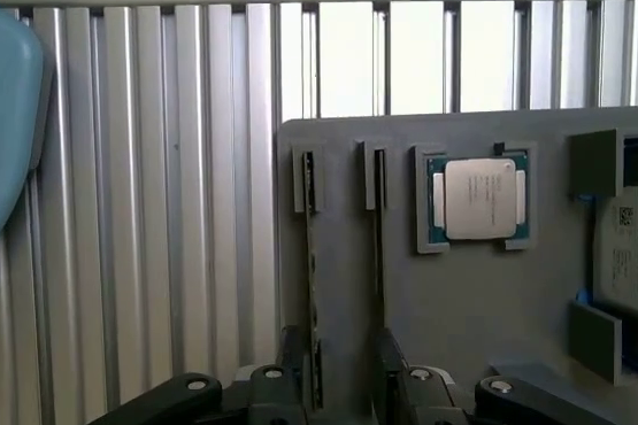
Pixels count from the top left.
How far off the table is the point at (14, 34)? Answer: Its height is 36 mm.
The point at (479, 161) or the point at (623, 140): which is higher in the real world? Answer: It's the point at (623, 140).
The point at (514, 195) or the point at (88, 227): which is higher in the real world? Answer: It's the point at (514, 195).
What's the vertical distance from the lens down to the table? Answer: It's 259 mm up.
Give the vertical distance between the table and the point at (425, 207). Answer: Its height is 17 mm.
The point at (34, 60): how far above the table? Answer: Its height is 34 mm.
